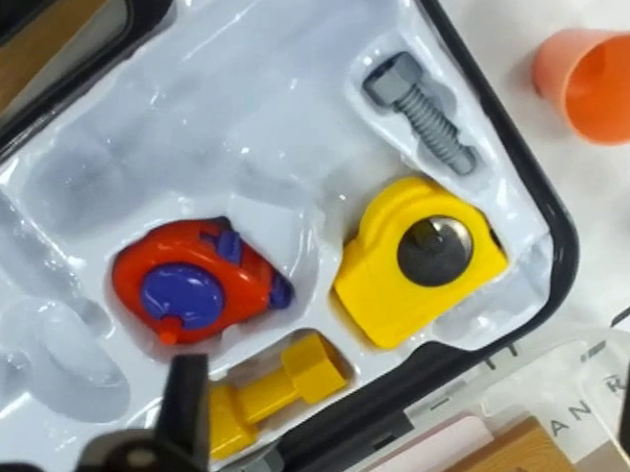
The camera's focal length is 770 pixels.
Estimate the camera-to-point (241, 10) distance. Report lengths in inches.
roughly 11.1 inches
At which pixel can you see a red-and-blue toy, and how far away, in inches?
(226, 300), 12.1 inches
